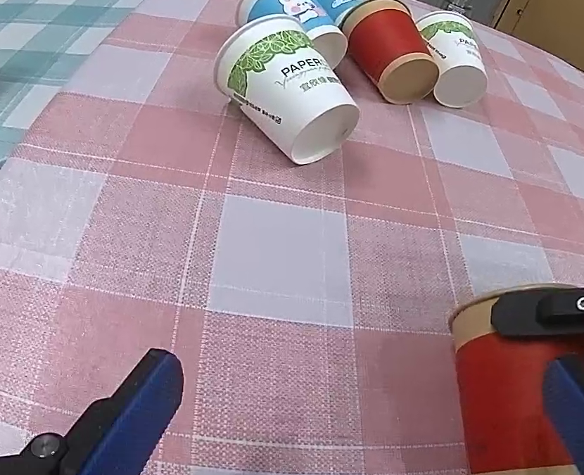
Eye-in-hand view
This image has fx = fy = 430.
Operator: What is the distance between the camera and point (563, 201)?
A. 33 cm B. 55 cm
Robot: A. 33 cm
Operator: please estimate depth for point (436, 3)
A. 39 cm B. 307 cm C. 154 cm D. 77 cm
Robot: C. 154 cm
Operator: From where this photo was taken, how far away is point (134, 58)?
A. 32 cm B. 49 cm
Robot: A. 32 cm
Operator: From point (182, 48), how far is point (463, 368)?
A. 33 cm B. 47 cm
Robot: A. 33 cm
